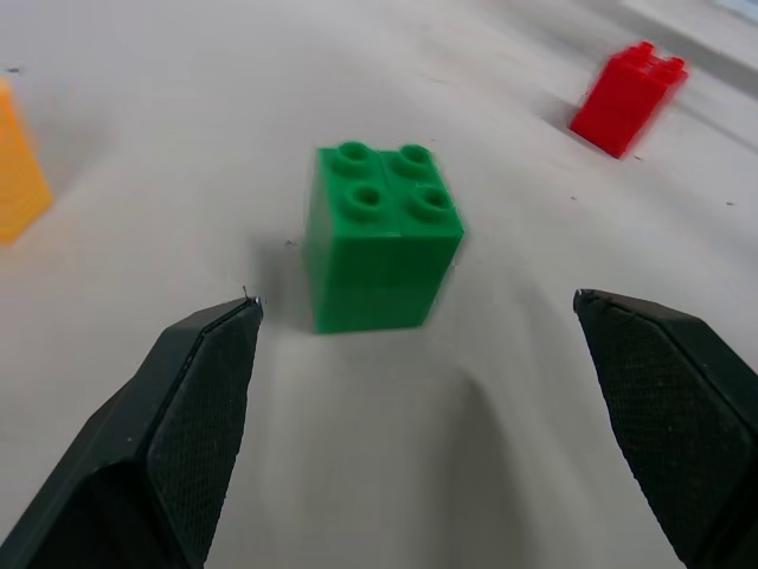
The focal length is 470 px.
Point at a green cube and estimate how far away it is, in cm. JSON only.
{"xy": [381, 237], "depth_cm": 10.3}
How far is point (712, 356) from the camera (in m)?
0.07
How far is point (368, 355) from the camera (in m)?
0.12
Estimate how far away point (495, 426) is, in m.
0.12
